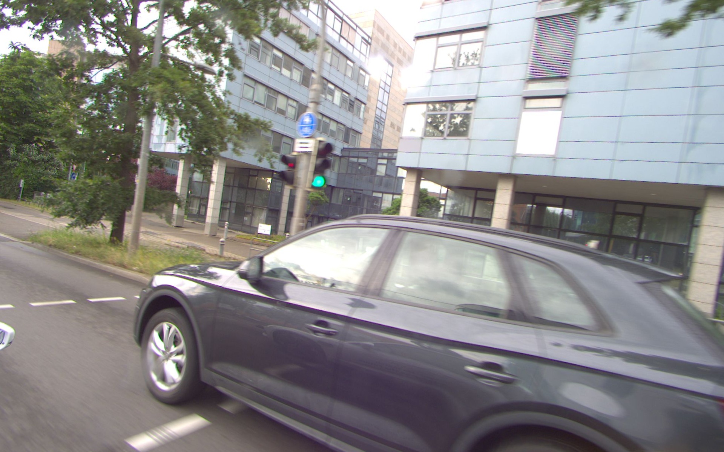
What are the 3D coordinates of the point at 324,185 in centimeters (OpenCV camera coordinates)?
(-67, -82, 631)

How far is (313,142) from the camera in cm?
629

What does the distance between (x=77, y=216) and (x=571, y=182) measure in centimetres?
1867

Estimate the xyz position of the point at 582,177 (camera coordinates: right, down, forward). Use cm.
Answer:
(900, -231, 1529)

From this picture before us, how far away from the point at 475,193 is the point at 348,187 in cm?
1921

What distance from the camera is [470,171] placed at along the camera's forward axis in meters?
18.2

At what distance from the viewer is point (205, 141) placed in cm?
1126

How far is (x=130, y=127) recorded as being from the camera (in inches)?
443

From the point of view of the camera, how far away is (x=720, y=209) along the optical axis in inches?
526

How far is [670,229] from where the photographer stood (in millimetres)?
21626

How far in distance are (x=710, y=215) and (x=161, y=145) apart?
37522 millimetres

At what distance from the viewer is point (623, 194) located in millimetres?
17724

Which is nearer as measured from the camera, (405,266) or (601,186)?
(405,266)

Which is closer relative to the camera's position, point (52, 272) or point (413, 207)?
point (52, 272)

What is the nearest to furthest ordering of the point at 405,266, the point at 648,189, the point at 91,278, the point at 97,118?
1. the point at 405,266
2. the point at 91,278
3. the point at 97,118
4. the point at 648,189

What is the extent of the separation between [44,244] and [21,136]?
32.1 m

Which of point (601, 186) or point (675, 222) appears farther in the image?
point (675, 222)

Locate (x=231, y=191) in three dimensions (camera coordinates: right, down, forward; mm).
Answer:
(-13433, -4412, 37788)

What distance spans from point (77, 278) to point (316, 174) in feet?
17.3

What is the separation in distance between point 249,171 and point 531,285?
1468 inches

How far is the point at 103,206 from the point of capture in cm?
1022

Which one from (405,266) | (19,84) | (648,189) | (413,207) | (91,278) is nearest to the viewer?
(405,266)

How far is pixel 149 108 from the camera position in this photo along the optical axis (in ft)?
29.1
